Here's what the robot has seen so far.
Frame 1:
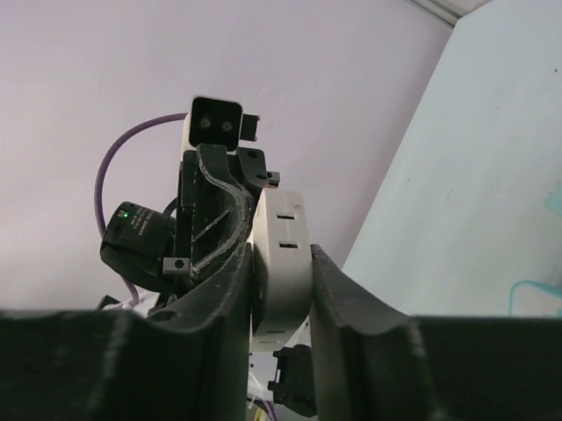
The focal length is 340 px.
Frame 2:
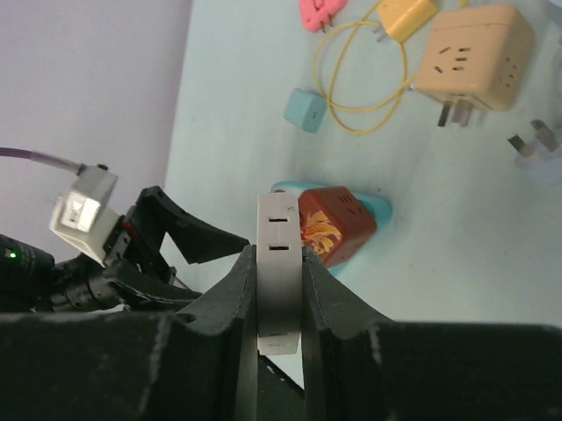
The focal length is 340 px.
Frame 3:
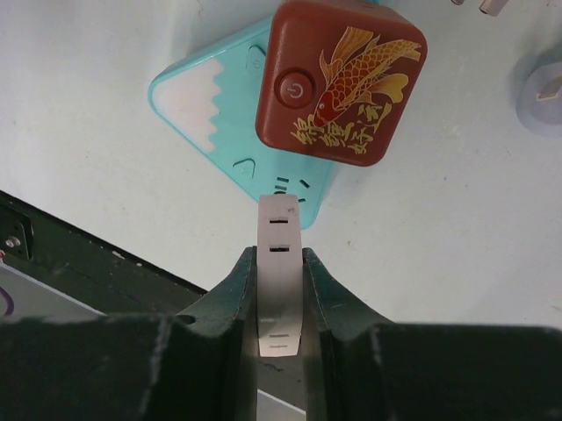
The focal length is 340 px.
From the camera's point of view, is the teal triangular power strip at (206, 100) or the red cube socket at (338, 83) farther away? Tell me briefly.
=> The teal triangular power strip.
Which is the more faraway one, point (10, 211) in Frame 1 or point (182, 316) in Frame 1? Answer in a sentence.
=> Point (10, 211) in Frame 1 lies farther out.
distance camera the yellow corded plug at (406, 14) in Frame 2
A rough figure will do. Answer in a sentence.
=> It's roughly 30 centimeters from the lens.
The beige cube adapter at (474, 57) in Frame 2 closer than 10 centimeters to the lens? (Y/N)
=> N
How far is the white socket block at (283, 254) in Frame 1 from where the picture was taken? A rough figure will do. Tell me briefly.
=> 12 centimeters.
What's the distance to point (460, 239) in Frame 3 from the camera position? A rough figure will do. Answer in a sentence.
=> Point (460, 239) in Frame 3 sits about 25 centimeters away.
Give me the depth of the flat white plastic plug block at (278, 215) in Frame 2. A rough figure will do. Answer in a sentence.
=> I'd estimate 13 centimeters.
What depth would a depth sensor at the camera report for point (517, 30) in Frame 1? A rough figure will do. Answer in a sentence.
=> It's about 55 centimeters away.
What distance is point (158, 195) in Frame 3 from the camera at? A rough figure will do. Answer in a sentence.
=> That's 30 centimeters.
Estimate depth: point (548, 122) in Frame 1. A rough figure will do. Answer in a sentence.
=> Its depth is about 42 centimeters.
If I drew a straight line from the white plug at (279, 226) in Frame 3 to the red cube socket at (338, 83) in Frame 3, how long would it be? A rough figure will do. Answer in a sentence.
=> They're about 5 centimeters apart.
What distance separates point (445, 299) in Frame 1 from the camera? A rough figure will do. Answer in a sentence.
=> I'd estimate 47 centimeters.
